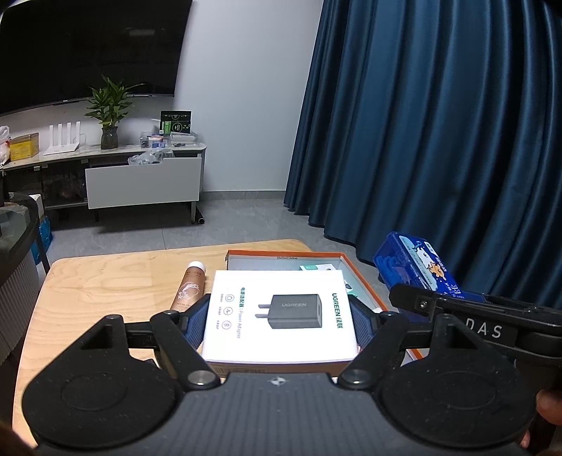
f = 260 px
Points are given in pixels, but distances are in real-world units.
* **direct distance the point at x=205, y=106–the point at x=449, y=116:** 54.6 inches
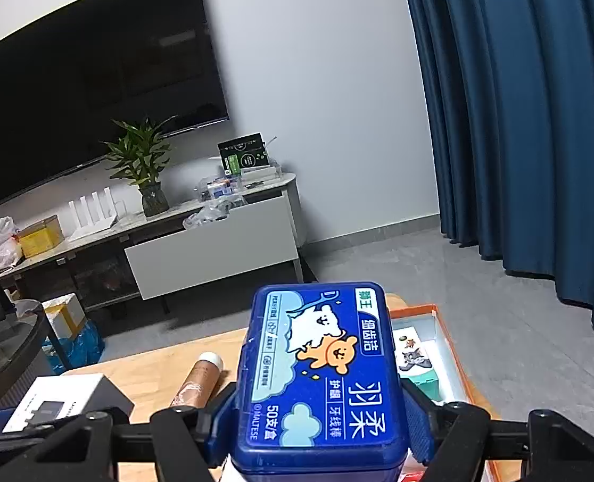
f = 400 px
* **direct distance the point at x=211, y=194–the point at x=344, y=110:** 27.7 inches
